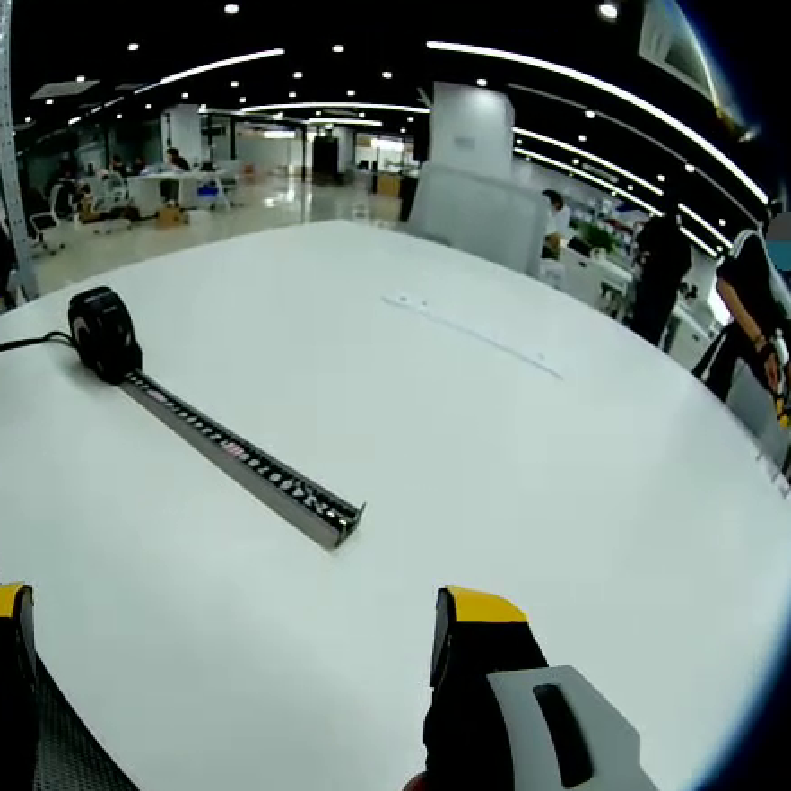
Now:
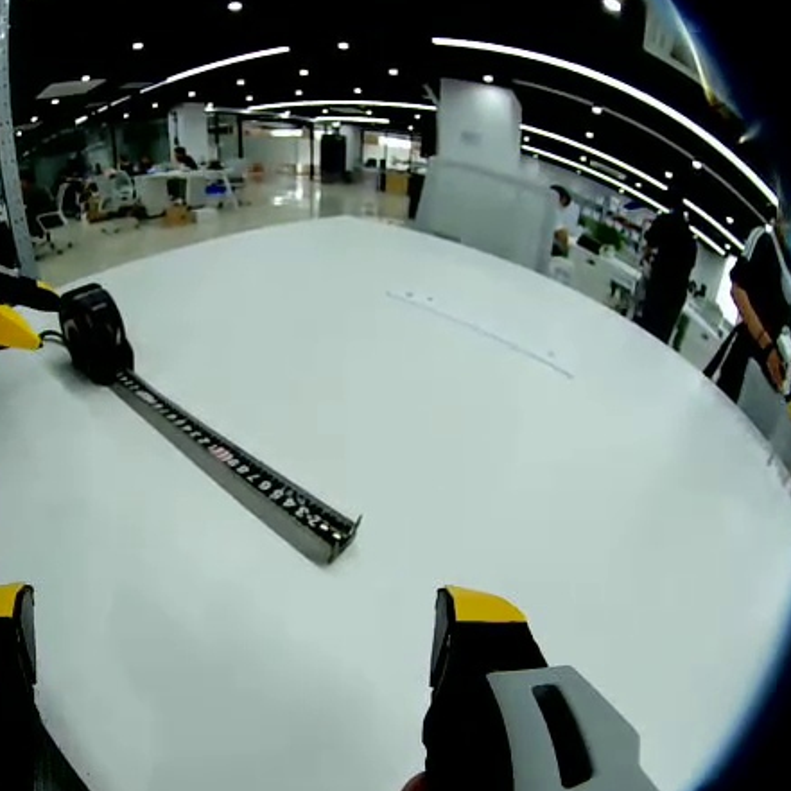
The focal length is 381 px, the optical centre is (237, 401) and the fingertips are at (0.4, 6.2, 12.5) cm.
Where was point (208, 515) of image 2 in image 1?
[216, 507]
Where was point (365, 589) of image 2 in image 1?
[369, 571]
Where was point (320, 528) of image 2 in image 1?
[327, 515]
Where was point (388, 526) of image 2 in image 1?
[388, 514]
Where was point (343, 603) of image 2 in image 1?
[347, 589]
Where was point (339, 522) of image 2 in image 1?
[345, 510]
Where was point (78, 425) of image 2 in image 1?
[88, 422]
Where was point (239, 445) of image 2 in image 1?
[249, 440]
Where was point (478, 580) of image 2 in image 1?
[477, 579]
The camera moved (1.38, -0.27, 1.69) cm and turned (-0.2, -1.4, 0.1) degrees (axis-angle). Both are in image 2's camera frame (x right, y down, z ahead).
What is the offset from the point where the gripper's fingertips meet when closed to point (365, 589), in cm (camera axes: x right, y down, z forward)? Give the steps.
Same point in image 1: (369, 571)
Lens distortion: too large to triangulate
Depth ≈ 17.3 cm
Right of the camera ≈ 6.6 cm
Down from the camera ≈ 9.8 cm
Offset = (right, down, depth) - fingertips = (6.6, 9.8, 17.3) - (0.4, 6.2, 12.5) = (6.2, 3.6, 4.8) cm
Would closing now pinch that exact spot? no
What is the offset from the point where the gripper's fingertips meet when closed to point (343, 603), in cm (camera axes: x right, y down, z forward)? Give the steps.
Same point in image 1: (347, 589)
Lens distortion: too large to triangulate
Depth ≈ 16.8 cm
Right of the camera ≈ 5.4 cm
Down from the camera ≈ 10.2 cm
Offset = (right, down, depth) - fingertips = (5.4, 10.2, 16.8) - (0.4, 6.2, 12.5) = (5.0, 4.0, 4.3) cm
Would closing now pinch that exact spot? no
